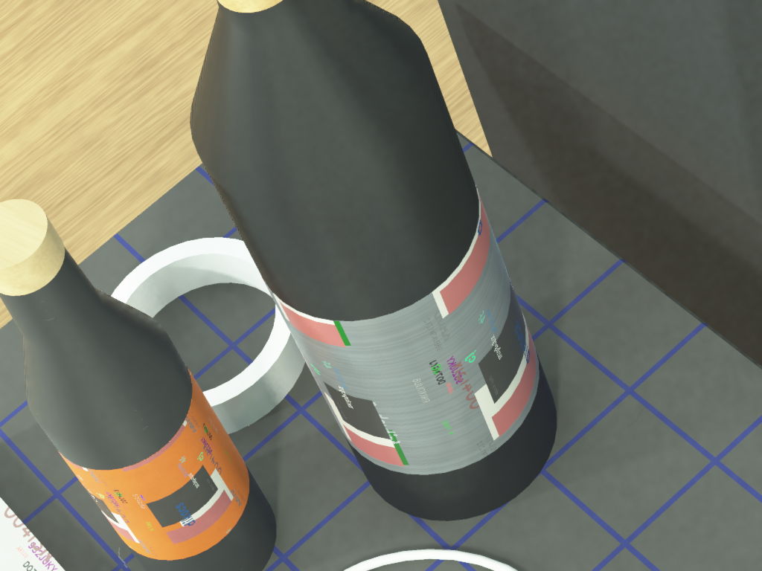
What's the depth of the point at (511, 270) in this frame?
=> In camera coordinates, the point at (511, 270) has a depth of 1.023 m.
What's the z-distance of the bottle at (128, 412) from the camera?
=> The bottle at (128, 412) lies at roughly 0.852 m from the camera.
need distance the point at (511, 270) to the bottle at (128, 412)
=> The real-world distance between the point at (511, 270) and the bottle at (128, 412) is approximately 0.236 m.
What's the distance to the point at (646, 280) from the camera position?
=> The point at (646, 280) lies at roughly 1.001 m from the camera.
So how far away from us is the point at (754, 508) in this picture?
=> The camera is separated from the point at (754, 508) by 0.925 m.
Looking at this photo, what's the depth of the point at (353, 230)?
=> The camera sees the point at (353, 230) at a depth of 0.791 m.
